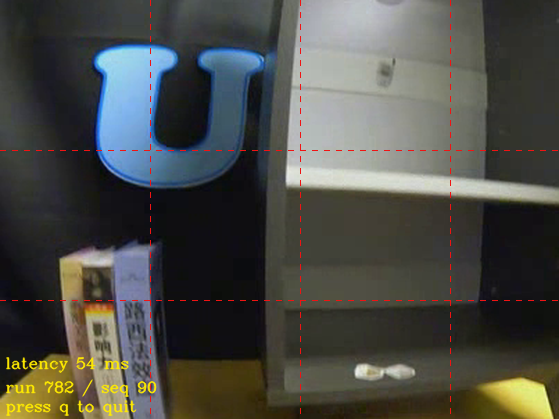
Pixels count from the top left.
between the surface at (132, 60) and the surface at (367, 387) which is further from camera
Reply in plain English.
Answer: The surface at (132, 60), it's more distant.
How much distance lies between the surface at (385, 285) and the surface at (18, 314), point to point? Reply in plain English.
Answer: approx 684 mm
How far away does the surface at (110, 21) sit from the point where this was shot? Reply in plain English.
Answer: I'd estimate 759 mm.
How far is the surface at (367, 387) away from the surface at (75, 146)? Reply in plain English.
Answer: Around 675 mm.
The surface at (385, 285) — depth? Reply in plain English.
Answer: Roughly 629 mm.
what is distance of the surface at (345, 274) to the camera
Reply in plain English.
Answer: It's 627 mm away.
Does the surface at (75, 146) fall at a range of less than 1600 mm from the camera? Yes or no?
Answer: Yes
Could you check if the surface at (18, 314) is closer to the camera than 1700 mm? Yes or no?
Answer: Yes
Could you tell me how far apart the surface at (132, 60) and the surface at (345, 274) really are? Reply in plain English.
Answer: Somewhere around 584 mm.
